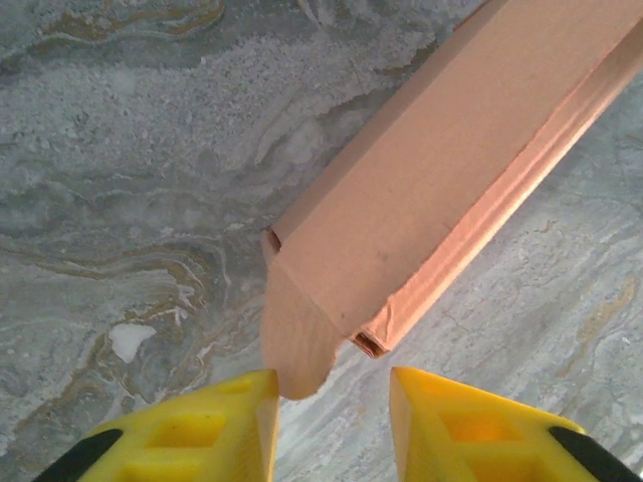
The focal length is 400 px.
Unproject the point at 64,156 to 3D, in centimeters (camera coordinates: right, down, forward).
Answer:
(-12.6, -4.1, 18.8)

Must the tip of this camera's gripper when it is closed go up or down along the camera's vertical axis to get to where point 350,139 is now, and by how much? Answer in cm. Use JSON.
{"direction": "up", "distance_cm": 9.0}

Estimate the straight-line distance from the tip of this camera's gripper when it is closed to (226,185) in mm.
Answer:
136

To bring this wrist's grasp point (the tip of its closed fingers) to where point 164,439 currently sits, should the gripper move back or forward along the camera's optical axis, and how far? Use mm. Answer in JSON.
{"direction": "back", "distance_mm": 27}

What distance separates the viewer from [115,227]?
0.193 meters

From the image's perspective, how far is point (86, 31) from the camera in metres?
0.188

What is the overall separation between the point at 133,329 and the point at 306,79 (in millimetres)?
156

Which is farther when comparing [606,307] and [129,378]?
[606,307]

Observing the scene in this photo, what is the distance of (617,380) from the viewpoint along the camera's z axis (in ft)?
0.798

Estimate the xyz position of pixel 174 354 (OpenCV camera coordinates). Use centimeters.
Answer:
(-7.8, 5.8, 20.1)

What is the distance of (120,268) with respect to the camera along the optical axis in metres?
0.195

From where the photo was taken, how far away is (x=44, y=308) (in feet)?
0.623

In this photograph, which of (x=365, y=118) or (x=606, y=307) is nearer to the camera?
(x=365, y=118)

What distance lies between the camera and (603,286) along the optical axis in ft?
0.783

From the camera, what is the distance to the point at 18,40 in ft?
0.601

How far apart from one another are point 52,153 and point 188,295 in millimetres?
94

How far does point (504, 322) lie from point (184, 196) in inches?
7.56

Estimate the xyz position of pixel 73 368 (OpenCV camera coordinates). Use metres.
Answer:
(-0.125, 0.063, 0.193)

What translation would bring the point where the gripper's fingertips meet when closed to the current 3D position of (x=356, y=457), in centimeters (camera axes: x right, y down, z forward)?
(1.5, 8.5, 12.6)

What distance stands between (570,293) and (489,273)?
5.5 centimetres

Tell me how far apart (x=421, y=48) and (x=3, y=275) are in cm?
24.1

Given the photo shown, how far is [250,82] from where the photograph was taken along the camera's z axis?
20.1 centimetres

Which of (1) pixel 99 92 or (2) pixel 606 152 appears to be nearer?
(1) pixel 99 92

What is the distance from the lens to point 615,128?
0.235 m
